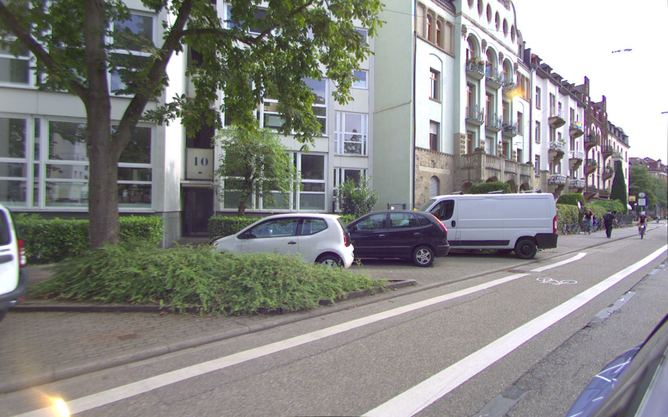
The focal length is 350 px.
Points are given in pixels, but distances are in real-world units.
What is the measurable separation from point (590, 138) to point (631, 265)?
50.5m

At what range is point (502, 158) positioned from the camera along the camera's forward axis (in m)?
25.4

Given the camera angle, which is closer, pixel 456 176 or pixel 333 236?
pixel 333 236

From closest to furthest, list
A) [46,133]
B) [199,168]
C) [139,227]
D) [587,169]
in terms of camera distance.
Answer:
[139,227]
[46,133]
[199,168]
[587,169]

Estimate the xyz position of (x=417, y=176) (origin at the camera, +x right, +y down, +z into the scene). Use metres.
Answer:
(5.58, -1.73, 21.85)

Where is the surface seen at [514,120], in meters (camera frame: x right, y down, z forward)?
(15.64, -6.85, 29.14)

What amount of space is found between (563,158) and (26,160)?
4885 centimetres

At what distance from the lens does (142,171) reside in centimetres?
1253

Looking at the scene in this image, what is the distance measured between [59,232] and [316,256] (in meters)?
6.92

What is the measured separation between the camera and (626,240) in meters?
19.2

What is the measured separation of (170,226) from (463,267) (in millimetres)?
10374

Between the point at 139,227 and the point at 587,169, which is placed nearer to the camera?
the point at 139,227

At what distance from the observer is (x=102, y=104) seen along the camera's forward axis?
619 centimetres

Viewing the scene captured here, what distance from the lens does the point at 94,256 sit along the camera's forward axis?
5915 millimetres

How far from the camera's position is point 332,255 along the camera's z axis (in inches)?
301

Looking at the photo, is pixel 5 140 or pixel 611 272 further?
pixel 5 140

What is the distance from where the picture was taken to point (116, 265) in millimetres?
5761

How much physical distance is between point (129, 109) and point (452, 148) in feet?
72.3

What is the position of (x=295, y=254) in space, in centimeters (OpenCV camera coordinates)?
(-63, 90, 636)

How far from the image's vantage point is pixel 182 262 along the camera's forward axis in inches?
234

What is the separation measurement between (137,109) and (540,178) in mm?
39401

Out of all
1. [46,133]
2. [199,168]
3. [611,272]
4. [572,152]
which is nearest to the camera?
[611,272]

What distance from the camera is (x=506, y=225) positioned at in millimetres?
11833
